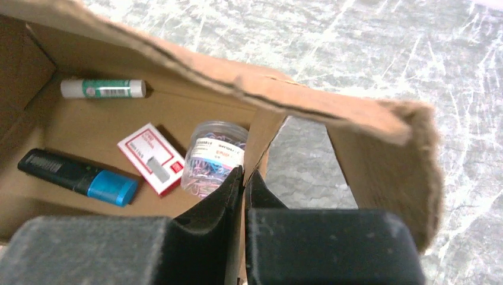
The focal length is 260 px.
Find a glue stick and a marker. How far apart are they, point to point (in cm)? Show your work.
Glue stick: at (84, 88), depth ≈ 27.1 cm
Marker: at (84, 178), depth ≈ 22.8 cm
Offset in the image plane ≈ 9.3 cm
Depth offset = 27.1 - 22.8 = 4.3 cm
Straight-line distance = √(offset in the image plane² + depth offset²) = √(9.3² + 4.3²) = 10.2 cm
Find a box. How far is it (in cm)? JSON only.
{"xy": [37, 119], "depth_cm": 26.7}
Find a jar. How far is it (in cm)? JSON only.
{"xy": [215, 151], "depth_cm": 21.7}
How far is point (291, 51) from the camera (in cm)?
33.6
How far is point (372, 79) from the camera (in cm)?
33.3
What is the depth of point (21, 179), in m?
0.247
